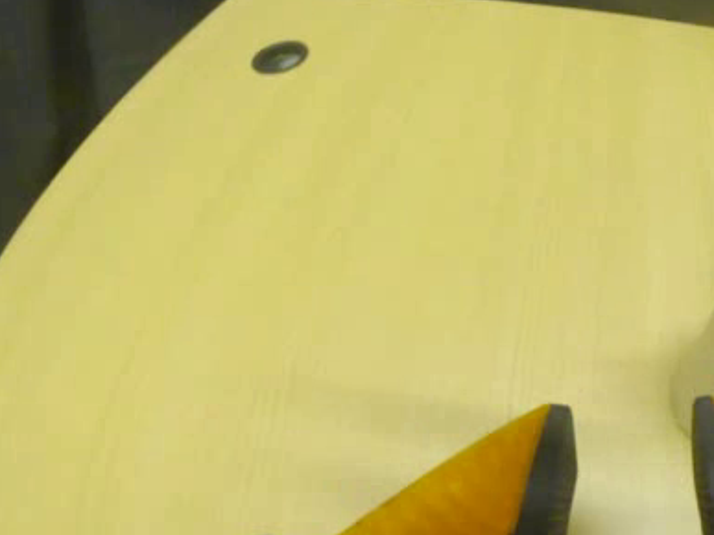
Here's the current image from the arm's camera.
Query: depth check: the spot at [428, 32] beyond the spot at [711, 87]? (Y/N)
Result: Y
Query: How far is the spot at [255, 476] from me, looking through this camera (meters)? Just the number.
Result: 0.306
Query: At what distance from the camera does the spot at [620, 408] appear (meters)? Just the number.
Result: 0.284
Query: distance from camera to the spot at [371, 74] (meters)? Just the number.
Result: 0.506
Query: how far is the spot at [255, 476] from the spot at [620, 408] in real life
Report lengths in meters. Just the number.
Result: 0.203
Query: Give me the range from the camera to the spot at [290, 272]. Report lengths in meters. Just the number.
Result: 0.385
